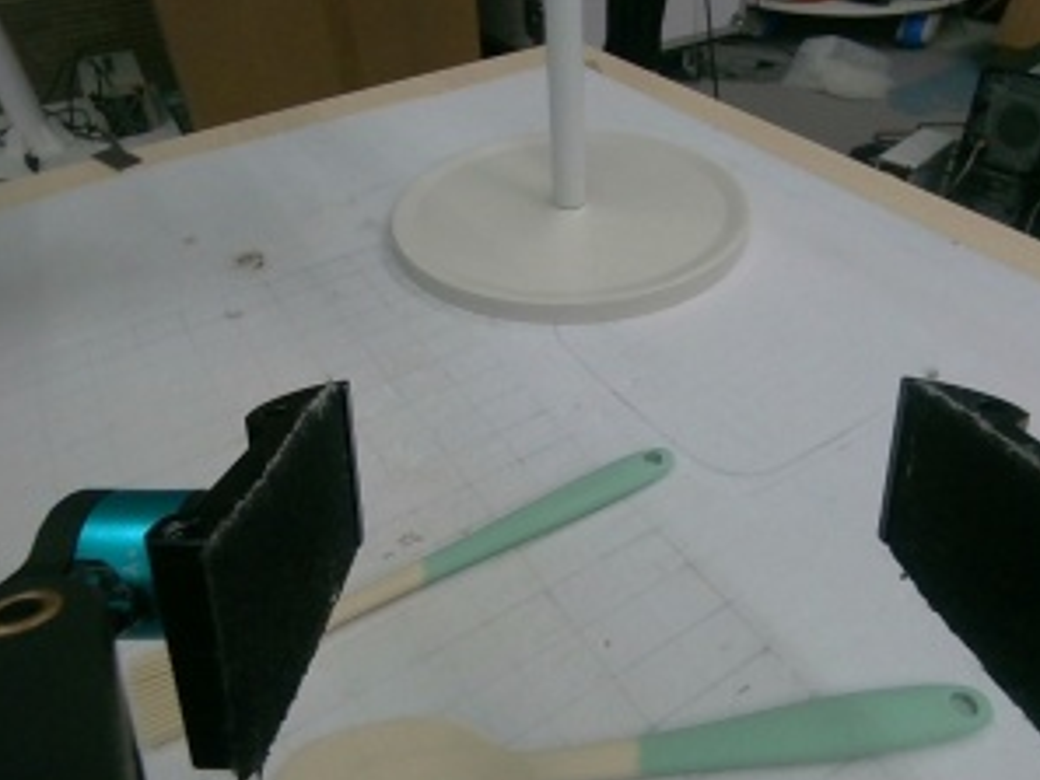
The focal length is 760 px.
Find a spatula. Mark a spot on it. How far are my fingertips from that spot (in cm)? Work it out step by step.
Where the fingertips would meet: pixel (603, 442), depth ≈ 11.2 cm
Spatula: pixel (404, 767), depth ≈ 22.0 cm
Forward = object depth − fingertip depth = 22.0 − 11.2 = 10.8 cm
Right of the fingertips ≈ -4.9 cm
Down from the fingertips ≈ 10.1 cm
Straight-line distance = √(forward² + right² + down²) = √(10.8² + (-4.9)² + 10.1²) = 15.6 cm
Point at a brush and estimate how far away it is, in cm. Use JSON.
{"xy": [642, 466], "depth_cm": 29.6}
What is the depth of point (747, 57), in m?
2.567
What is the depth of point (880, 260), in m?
0.409
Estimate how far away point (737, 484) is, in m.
0.295
